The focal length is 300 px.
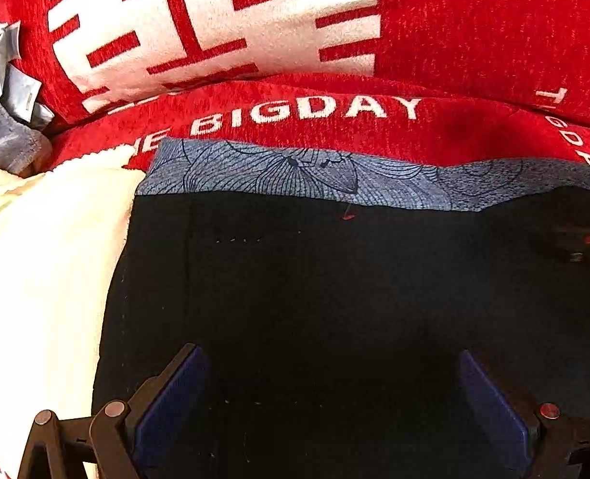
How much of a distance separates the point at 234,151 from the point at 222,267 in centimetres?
8.4

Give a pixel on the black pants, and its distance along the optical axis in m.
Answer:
(328,293), 0.150 m

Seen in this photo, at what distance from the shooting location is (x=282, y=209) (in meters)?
0.17

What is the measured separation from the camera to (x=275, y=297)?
148 mm

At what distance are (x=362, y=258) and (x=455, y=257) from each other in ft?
0.19

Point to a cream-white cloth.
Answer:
[25,279]

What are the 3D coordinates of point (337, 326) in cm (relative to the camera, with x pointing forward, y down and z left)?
(14.1, 4.3, -2.0)

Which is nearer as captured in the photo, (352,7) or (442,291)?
(442,291)

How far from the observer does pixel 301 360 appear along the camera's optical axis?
0.436ft

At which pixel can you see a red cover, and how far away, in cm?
(496, 29), 16.3 cm

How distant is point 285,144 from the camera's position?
0.22 m

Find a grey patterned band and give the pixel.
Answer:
(328,175)

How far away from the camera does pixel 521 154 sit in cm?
19.2

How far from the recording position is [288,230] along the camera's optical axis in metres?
0.17

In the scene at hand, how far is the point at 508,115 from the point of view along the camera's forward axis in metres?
0.22

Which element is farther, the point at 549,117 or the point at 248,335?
the point at 549,117

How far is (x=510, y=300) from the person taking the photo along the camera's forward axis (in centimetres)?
13.7

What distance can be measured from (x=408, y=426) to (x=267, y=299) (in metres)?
0.09

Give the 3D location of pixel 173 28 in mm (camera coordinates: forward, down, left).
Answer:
(213, -201, 121)

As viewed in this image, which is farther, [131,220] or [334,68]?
[334,68]

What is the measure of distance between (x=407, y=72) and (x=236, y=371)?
287mm
